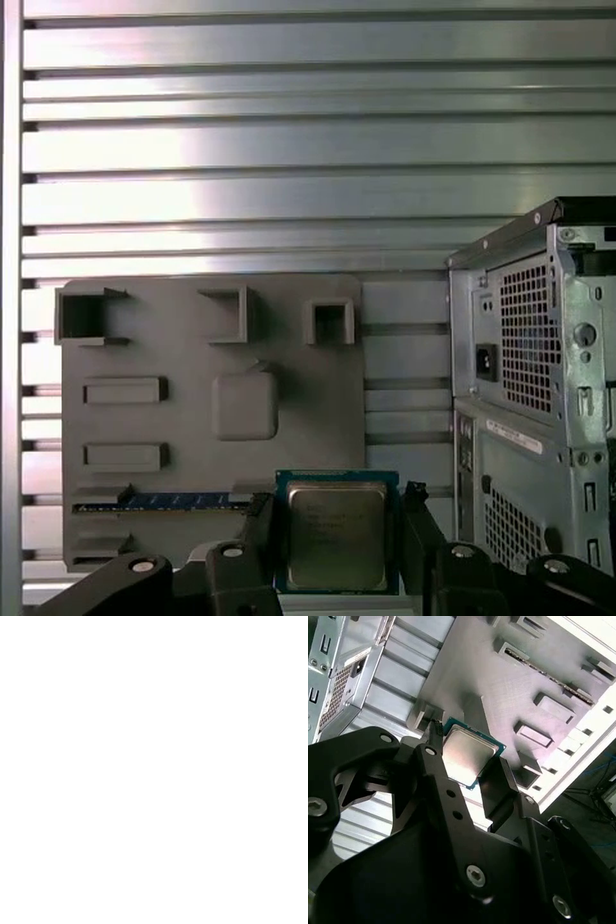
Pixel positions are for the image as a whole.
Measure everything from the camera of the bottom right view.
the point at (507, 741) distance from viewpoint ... 38.7 centimeters
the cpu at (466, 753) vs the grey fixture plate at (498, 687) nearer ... the cpu
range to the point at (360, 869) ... 6.1 centimeters
